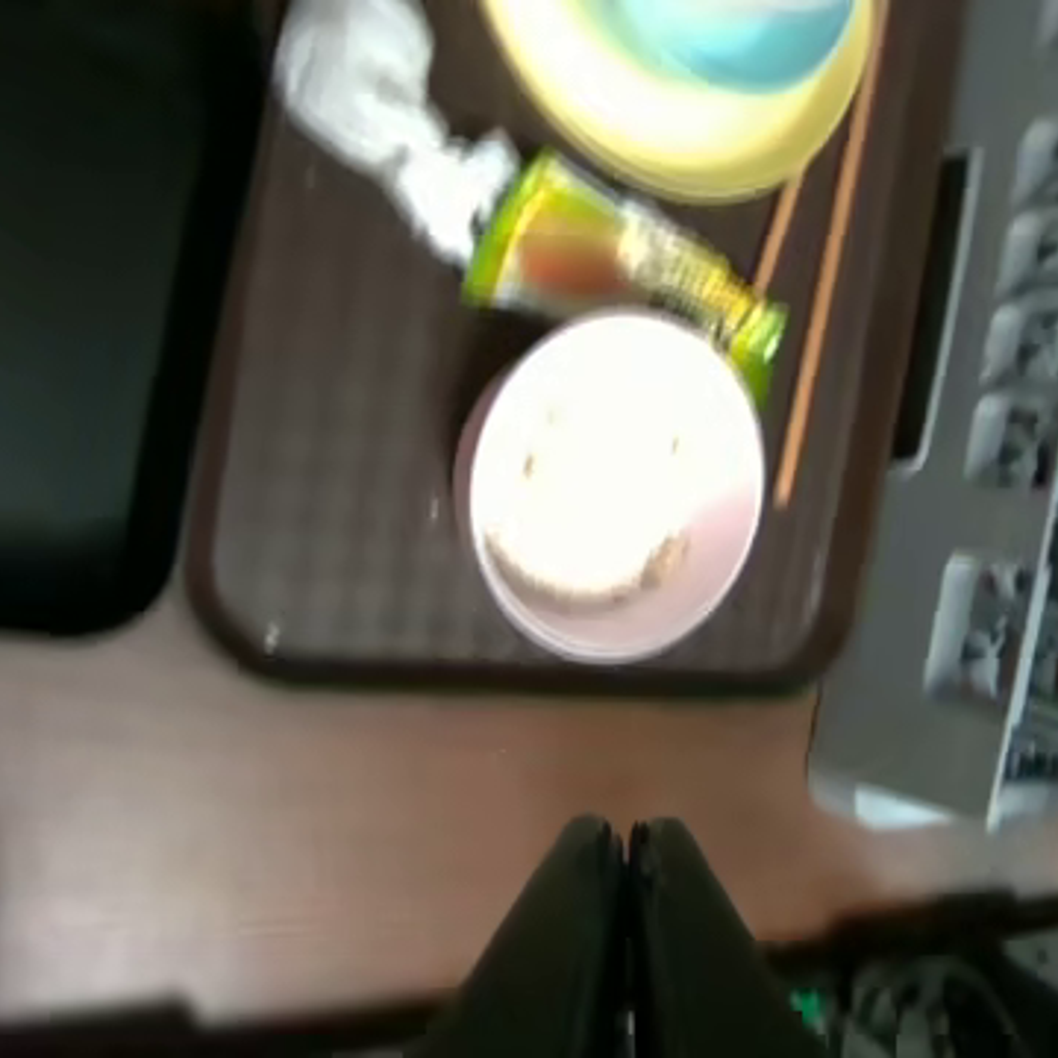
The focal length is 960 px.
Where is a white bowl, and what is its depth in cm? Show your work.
Location: (609, 486)
Opposite edges: (506, 378), (725, 597)
Size in the image = sqrt((725 - 506)**2 + (597 - 378)**2) = 310 px
Actual size ~ 11.6 cm
Distance = focal length * actual size / size in the image = 960 * 11.6 / 310 = 35.9 cm
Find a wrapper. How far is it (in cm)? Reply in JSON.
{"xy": [630, 260], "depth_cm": 36.7}
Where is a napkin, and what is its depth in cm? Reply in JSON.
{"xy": [383, 92], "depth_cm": 29.6}
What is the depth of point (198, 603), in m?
0.307
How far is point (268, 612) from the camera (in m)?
0.319
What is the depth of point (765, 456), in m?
0.425
